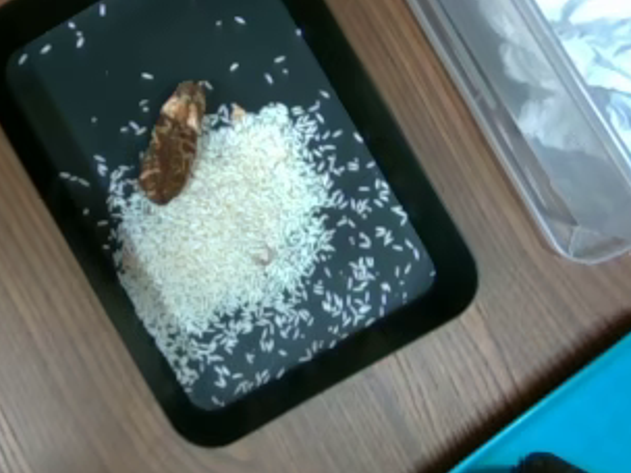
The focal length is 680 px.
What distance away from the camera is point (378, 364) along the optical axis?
1.362ft

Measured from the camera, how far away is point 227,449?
400 mm

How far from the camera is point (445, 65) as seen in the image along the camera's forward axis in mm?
423

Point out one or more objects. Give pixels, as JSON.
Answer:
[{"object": "clear tub", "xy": [605, 220]}]

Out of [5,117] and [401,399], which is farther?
[401,399]

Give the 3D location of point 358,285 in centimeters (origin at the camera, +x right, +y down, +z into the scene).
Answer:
(2.3, 2.9, 41.1)

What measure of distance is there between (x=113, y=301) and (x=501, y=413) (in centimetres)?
24.1

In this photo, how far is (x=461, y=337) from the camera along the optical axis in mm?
423

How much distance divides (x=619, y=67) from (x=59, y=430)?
0.37 metres

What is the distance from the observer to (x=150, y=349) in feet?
1.28

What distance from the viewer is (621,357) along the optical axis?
434 millimetres

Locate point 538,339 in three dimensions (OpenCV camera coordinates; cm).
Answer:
(13.0, 6.2, 43.1)

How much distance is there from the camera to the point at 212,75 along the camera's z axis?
1.306 feet

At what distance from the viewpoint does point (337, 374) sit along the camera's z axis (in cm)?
40.4

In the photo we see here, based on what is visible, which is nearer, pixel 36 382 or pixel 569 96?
pixel 569 96

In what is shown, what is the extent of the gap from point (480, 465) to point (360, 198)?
174mm

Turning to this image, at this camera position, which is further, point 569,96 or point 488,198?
point 488,198

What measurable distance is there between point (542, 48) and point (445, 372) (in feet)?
0.62
